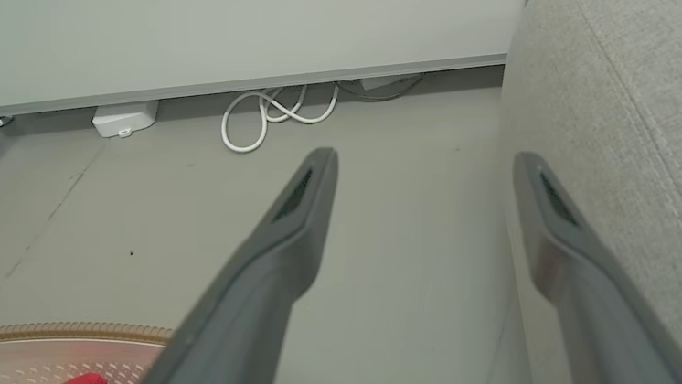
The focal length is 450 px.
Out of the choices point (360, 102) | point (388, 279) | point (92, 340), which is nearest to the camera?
point (92, 340)

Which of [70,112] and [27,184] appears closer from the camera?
[27,184]

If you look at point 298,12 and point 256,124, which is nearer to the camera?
point 298,12

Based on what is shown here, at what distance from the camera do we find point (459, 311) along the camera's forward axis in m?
0.500

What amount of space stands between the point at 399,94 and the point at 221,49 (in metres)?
0.296

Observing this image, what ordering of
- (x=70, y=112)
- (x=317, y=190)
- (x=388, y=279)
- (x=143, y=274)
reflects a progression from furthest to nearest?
1. (x=70, y=112)
2. (x=143, y=274)
3. (x=388, y=279)
4. (x=317, y=190)

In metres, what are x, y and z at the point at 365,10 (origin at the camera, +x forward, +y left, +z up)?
(0.644, -0.033, 0.269)

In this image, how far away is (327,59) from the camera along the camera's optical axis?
717 mm

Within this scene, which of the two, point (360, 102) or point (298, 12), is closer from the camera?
point (298, 12)

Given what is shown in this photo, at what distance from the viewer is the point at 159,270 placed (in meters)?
0.636

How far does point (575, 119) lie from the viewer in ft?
0.741

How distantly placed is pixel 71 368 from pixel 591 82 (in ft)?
1.520

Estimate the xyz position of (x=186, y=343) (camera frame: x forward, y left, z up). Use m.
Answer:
(0.069, 0.021, -0.021)

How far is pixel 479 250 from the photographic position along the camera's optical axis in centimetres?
54.2

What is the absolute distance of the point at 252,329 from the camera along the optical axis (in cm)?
7.3

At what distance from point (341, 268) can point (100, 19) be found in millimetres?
514

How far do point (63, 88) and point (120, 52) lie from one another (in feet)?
0.449

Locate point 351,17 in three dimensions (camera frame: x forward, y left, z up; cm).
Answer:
(65.6, -1.3, 26.1)

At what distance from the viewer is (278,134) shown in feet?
2.530

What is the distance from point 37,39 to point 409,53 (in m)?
0.566

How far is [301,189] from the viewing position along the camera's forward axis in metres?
0.097

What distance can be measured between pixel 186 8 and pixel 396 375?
57.1 centimetres

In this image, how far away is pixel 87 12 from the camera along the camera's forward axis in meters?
0.696
